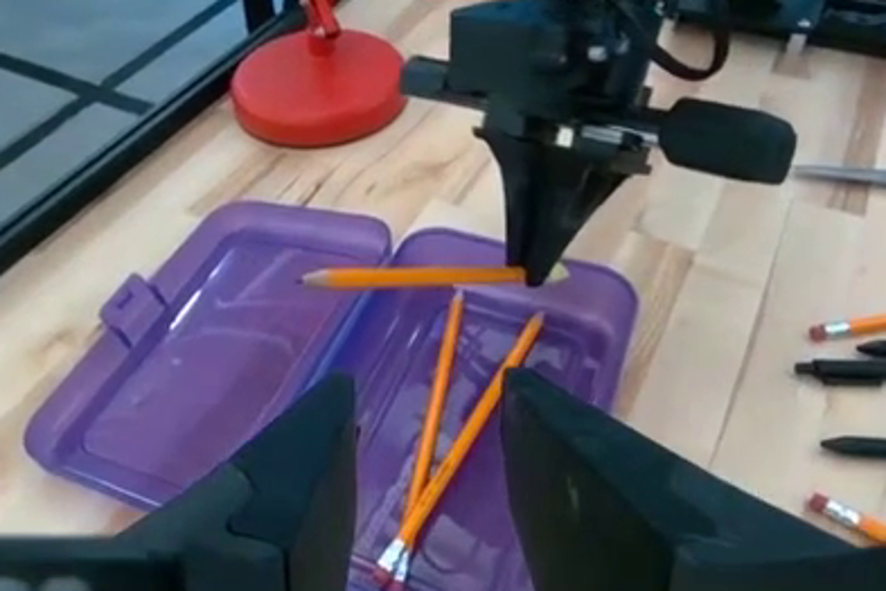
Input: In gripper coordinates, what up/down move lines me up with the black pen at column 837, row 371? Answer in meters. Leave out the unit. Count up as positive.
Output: -0.125
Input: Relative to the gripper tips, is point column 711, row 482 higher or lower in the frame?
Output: Lower.
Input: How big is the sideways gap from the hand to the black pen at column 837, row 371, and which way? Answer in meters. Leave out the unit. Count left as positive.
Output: -0.241
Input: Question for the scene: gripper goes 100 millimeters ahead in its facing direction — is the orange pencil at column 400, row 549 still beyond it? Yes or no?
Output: Yes.
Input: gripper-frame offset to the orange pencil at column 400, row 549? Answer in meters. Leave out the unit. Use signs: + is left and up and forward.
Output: (-0.004, -0.176, 0.175)
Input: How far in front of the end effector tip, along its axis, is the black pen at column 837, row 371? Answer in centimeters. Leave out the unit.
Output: 25.2
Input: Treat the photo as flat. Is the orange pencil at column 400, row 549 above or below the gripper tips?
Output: Below.
